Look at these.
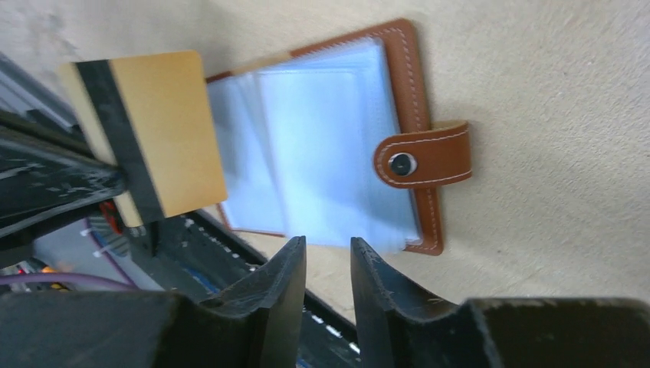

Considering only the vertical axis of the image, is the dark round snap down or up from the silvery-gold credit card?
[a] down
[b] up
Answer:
[a]
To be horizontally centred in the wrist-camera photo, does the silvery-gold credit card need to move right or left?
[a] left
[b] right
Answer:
[b]
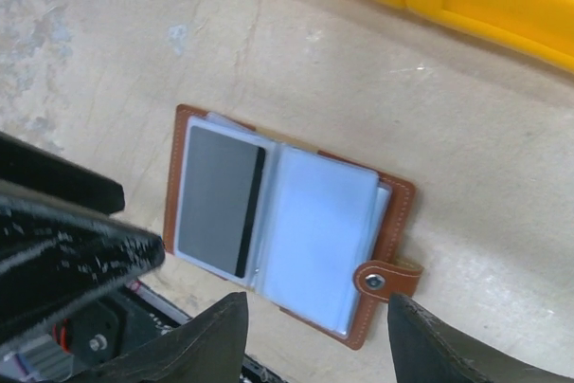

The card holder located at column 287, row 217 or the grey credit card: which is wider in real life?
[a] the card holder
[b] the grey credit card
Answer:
[a]
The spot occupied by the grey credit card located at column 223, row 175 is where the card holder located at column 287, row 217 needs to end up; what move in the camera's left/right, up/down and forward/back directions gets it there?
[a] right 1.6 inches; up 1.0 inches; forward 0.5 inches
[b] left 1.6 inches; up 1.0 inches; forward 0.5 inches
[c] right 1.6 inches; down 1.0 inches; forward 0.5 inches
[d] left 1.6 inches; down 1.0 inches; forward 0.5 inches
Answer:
[b]
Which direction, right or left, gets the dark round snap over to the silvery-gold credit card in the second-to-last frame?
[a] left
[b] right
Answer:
[a]
